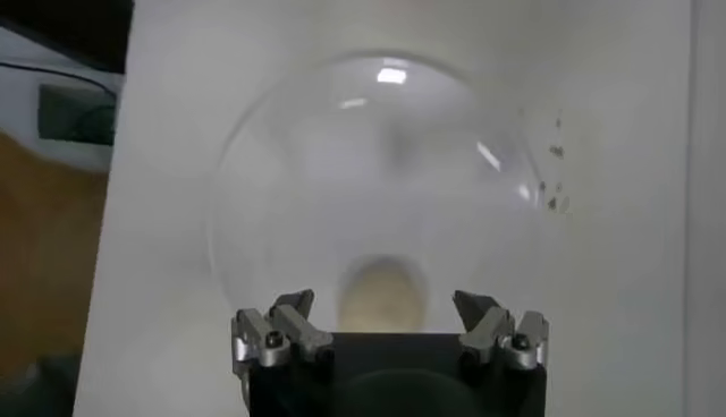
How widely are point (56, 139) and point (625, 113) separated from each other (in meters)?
1.11

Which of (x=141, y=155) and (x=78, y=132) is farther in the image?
(x=78, y=132)

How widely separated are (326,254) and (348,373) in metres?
0.23

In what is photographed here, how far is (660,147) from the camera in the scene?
0.41 metres

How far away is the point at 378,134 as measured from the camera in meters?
0.37

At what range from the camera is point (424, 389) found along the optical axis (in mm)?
130

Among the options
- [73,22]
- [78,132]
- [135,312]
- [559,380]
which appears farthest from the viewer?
[78,132]

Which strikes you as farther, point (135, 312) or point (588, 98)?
point (588, 98)

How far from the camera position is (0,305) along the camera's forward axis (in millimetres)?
1037

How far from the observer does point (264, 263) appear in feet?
1.17

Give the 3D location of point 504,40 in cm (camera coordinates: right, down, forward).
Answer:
(14.5, -18.3, 39.7)

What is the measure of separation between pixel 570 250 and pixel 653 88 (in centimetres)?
20.5

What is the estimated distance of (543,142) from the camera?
39.5 cm

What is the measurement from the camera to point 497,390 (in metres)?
0.13

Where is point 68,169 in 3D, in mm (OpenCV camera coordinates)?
(-855, -124, 1066)

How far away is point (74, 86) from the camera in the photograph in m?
0.87

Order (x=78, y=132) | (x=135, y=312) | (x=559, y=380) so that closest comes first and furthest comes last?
(x=135, y=312) < (x=559, y=380) < (x=78, y=132)

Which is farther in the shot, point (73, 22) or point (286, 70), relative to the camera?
point (73, 22)

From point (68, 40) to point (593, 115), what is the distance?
944mm

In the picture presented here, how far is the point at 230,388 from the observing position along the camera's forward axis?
359mm

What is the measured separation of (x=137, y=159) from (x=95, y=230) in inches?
35.37

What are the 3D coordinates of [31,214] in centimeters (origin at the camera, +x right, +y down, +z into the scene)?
(-95.0, 0.5, 105.4)

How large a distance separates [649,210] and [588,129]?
0.359 ft
